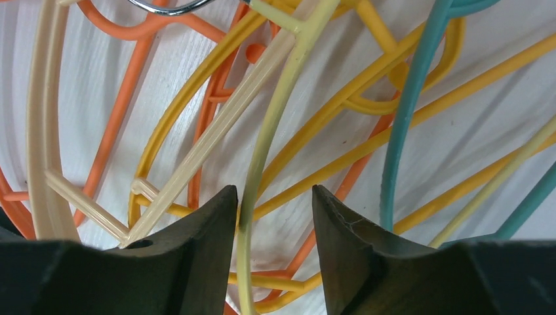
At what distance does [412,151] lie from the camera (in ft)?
0.55

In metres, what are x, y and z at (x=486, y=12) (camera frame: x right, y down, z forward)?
(0.105, -0.072, 0.140)

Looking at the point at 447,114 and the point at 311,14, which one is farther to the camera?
the point at 447,114

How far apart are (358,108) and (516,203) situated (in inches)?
4.62

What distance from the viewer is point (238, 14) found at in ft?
0.47

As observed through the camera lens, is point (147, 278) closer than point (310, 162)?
Yes

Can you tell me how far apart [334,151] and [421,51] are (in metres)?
0.08

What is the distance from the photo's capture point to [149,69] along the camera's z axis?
16.8cm

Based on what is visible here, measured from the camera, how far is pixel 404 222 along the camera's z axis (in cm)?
17.4

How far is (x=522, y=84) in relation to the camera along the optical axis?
0.15m

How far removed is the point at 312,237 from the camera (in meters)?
0.19

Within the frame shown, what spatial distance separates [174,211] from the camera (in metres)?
0.17

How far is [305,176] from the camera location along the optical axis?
0.18 metres

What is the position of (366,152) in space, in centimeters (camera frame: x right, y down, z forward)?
(5.0, -0.3, 15.8)

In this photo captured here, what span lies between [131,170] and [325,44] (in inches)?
5.84

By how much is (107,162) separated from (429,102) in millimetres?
206

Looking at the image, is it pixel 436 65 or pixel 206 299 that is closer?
pixel 206 299
